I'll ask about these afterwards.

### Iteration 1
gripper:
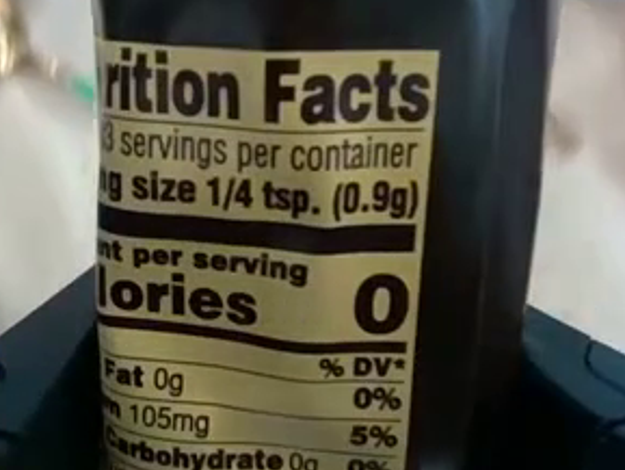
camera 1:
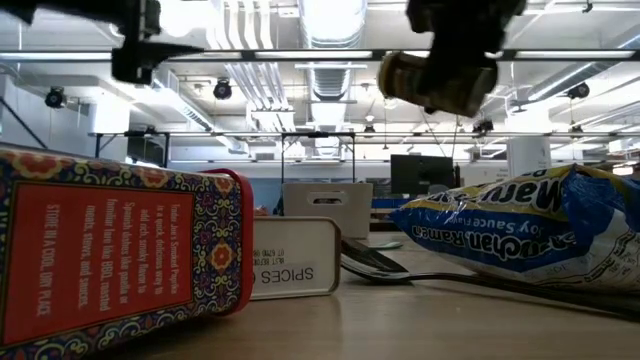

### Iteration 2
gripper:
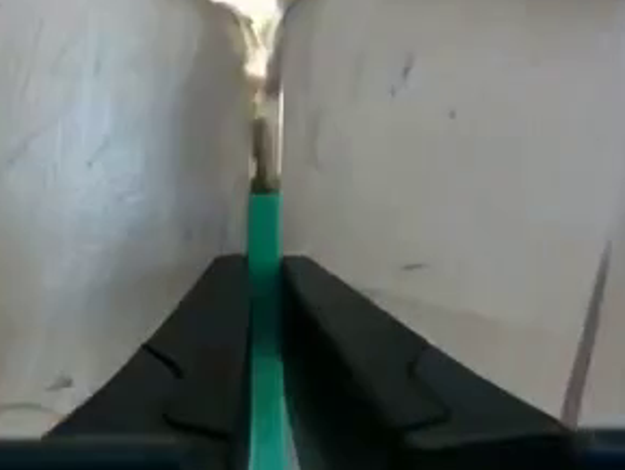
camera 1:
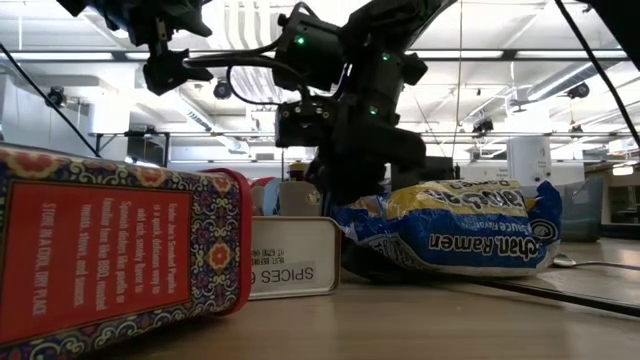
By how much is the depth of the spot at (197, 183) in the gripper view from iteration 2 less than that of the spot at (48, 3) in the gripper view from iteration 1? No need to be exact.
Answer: 176 mm
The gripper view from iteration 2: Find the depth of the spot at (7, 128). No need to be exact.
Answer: 97 mm

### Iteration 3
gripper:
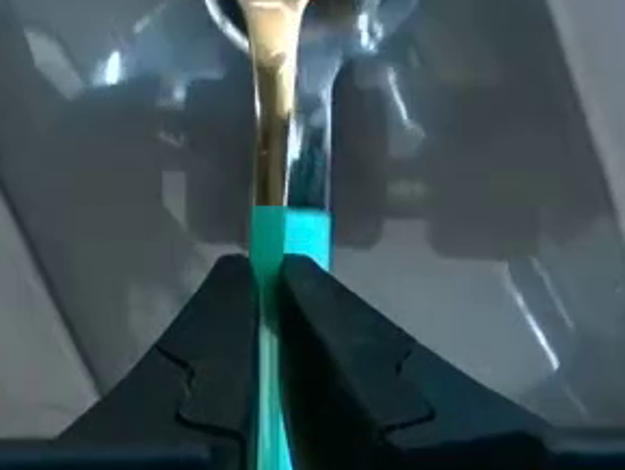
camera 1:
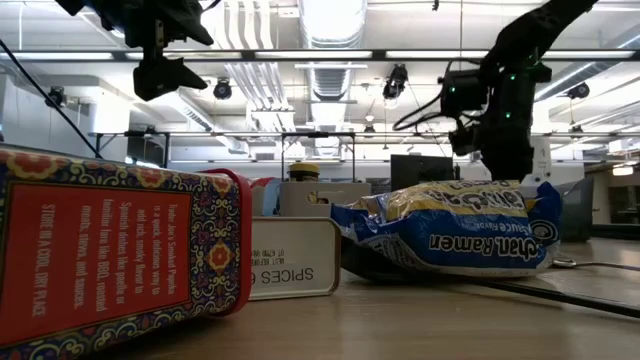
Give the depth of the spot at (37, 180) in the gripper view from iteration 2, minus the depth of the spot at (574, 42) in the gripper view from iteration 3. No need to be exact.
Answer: -48 mm
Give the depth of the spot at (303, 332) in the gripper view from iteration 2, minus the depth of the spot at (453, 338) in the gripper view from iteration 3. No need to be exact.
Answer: -73 mm
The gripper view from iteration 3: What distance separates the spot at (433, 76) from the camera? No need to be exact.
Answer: 146 mm
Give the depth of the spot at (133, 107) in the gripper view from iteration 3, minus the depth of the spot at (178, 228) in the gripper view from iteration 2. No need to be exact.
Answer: 44 mm
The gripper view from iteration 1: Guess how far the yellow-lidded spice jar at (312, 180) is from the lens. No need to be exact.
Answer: 62 mm
